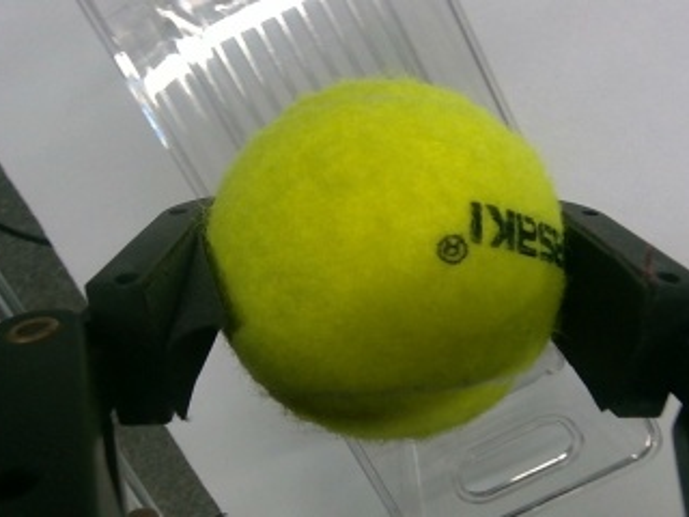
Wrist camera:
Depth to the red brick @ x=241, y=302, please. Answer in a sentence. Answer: I can't see the red brick here.
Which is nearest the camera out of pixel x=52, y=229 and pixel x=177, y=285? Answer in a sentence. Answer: It's pixel x=177, y=285.
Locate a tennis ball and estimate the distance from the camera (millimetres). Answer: x=386, y=253, 73 mm
